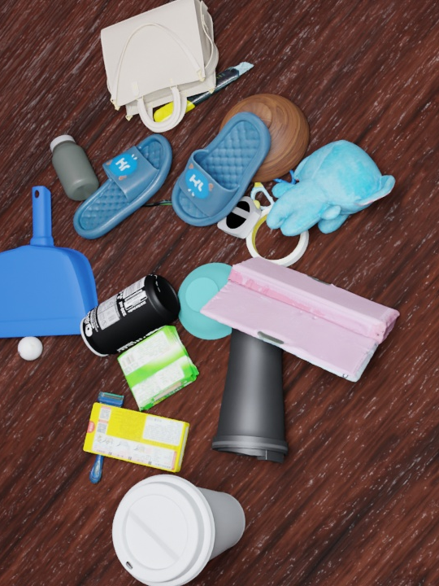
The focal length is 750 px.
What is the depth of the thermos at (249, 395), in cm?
106.0
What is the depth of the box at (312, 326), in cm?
101.6
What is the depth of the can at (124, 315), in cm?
115.2
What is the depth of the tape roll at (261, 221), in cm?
113.3
